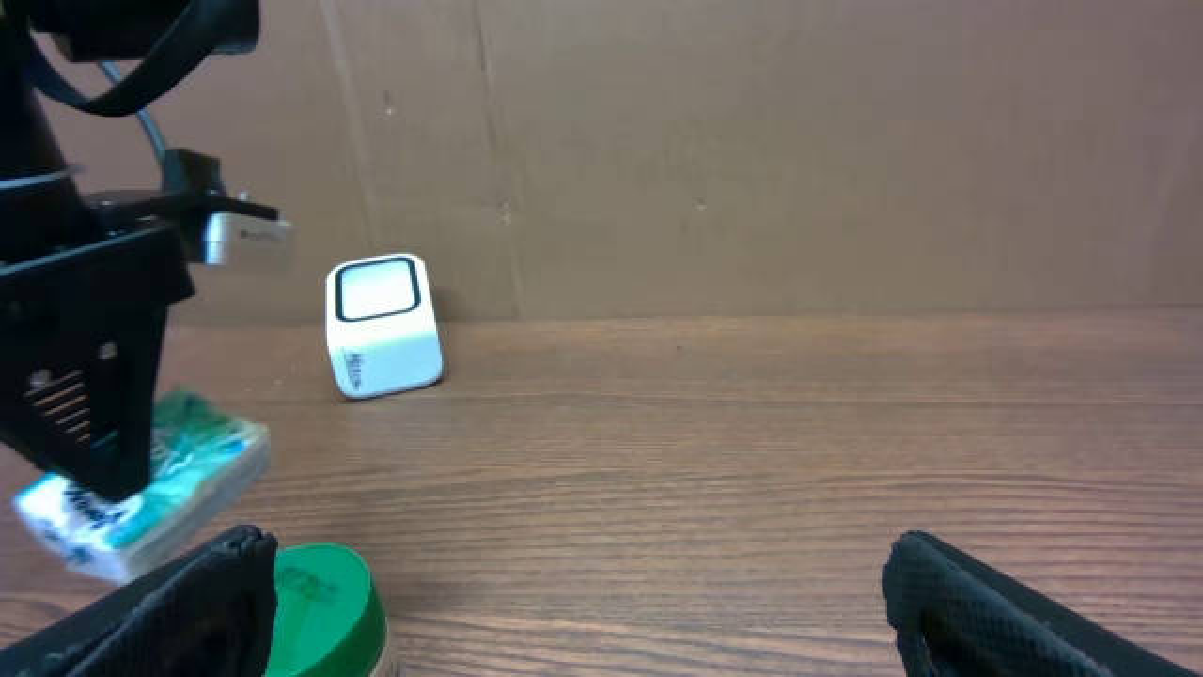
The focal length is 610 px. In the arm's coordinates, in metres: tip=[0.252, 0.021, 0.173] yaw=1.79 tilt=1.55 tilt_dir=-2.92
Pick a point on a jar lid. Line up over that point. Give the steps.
Jar lid: at (331, 627)
Where the gripper would land: below the picture
Error right in the picture ≈ -0.101 m
Error up in the picture ≈ 0.075 m
Picture right, in the arm's axes = (cos(yaw), sin(yaw)) = (cos(1.79), sin(1.79)) = (-0.217, 0.976)
Picture up, in the arm's axes = (-sin(yaw), cos(yaw)) = (-0.976, -0.217)
Move = error right × picture right + error up × picture up = -0.101 × (-0.217, 0.976) + 0.075 × (-0.976, -0.217) = (-0.051, -0.115) m
New position = tip + move = (0.252, 0.021) + (-0.051, -0.115) = (0.201, -0.094) m
Length of the move = √((-0.051)² + (-0.115)²) = 0.126 m
Lined up before moving (within 0.02 m)? 0.126 ≥ 0.02, so no
